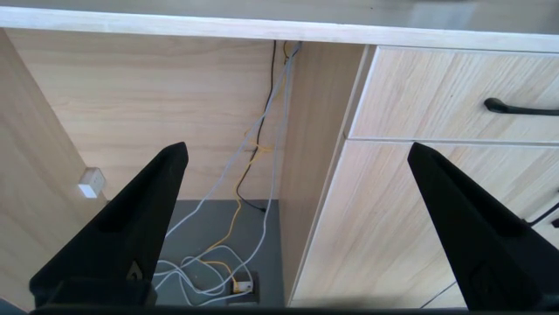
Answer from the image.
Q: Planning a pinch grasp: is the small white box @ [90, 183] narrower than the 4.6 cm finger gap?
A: no
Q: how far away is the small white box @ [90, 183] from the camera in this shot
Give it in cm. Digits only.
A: 107.8
